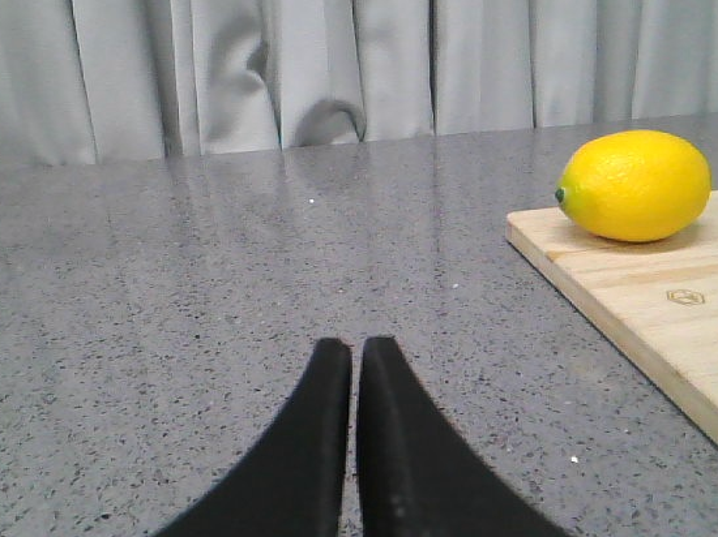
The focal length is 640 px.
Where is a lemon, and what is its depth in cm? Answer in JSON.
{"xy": [633, 187], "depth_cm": 34.2}
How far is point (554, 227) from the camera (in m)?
0.400
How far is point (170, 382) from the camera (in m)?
0.298
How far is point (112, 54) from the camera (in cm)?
66.7
